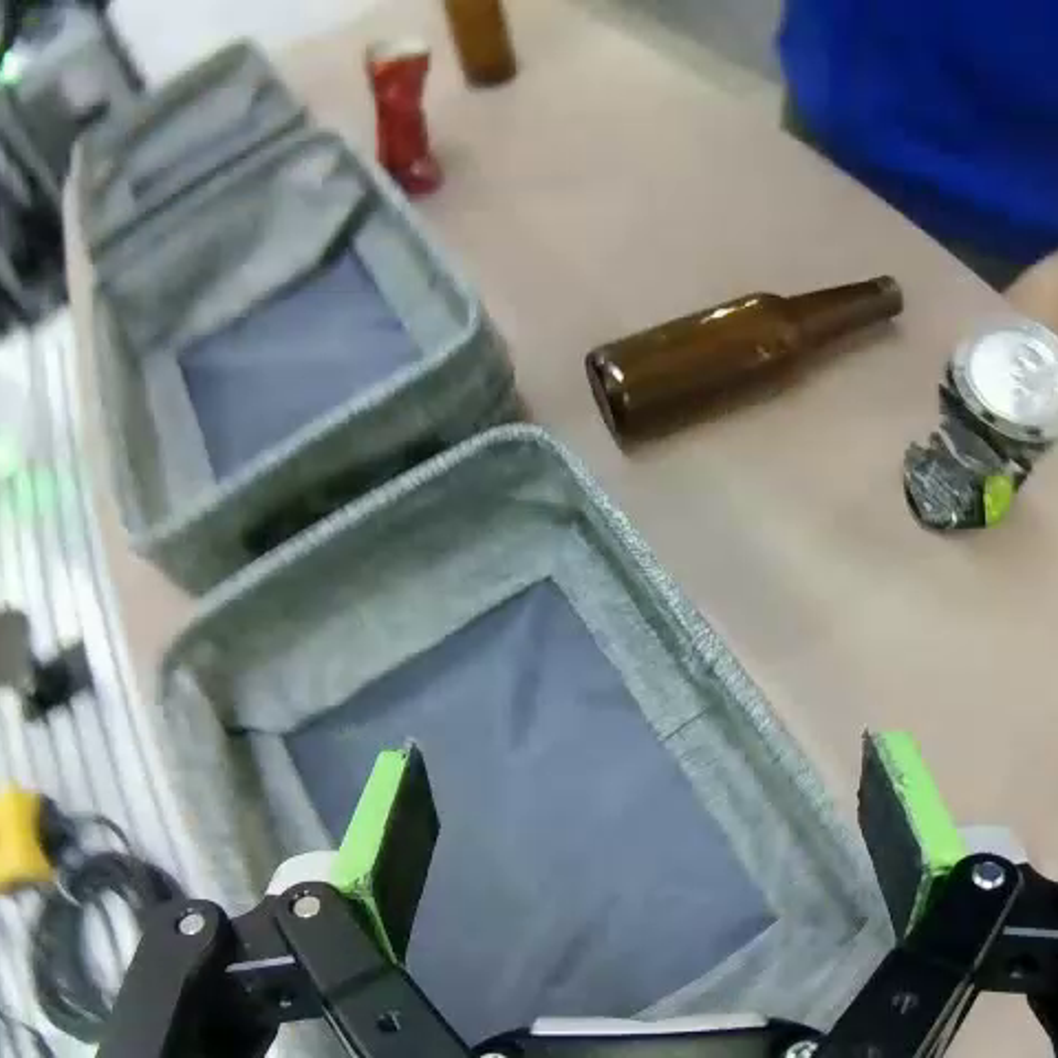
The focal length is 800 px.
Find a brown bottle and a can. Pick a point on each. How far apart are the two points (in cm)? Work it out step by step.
Brown bottle: pixel (649, 375), depth ≈ 41.6 cm
Can: pixel (1010, 391), depth ≈ 30.1 cm
Gap in the image plane ≈ 14.9 cm
Depth gap = 41.6 − 30.1 = 11.5 cm
Straight-line distance = √(gap in the image plane² + depth gap²) = √(14.9² + 11.5²) = 18.8 cm
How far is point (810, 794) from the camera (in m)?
0.271
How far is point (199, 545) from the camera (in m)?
0.360
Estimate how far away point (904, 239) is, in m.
0.517
